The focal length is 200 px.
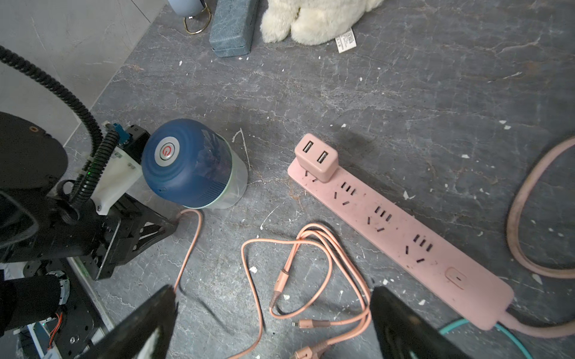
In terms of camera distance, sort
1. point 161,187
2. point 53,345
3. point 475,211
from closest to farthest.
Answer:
point 161,187
point 475,211
point 53,345

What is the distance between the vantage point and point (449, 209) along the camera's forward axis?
0.735ft

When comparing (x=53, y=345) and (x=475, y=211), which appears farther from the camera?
(x=53, y=345)

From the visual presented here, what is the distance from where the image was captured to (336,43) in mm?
305

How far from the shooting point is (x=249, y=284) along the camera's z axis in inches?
10.24

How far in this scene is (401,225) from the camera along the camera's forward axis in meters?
0.207

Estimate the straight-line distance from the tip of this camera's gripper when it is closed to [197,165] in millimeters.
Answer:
136

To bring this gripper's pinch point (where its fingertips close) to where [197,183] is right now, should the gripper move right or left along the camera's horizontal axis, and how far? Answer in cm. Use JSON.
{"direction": "left", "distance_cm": 7.5}

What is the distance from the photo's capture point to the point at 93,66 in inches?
18.30

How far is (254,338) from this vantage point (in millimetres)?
244

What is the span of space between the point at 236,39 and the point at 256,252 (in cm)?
30.4

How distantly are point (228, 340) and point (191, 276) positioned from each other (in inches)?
3.54

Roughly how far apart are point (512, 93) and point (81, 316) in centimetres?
64.4

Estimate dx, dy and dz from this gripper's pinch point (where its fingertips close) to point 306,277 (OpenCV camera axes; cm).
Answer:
(3.5, 6.1, 15.0)

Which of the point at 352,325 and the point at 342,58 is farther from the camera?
the point at 342,58

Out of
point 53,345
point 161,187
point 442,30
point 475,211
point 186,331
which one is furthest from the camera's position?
point 53,345

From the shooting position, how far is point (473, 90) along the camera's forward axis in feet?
0.805

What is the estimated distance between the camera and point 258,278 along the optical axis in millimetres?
259

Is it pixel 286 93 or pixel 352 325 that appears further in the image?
pixel 286 93

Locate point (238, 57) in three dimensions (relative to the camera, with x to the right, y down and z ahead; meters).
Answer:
(-0.067, -0.199, 0.350)

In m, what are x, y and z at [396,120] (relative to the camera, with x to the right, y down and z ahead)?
(0.155, -0.072, 0.260)

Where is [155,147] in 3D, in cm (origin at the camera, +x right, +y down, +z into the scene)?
(-12.1, -3.1, 20.1)

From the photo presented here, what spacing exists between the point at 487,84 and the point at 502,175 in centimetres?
10.7

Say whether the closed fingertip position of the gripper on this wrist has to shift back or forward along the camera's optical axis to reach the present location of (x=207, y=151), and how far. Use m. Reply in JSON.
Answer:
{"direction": "forward", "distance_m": 0.100}

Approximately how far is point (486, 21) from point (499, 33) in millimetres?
22

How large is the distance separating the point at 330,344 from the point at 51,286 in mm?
421

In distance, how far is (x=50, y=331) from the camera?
0.309m
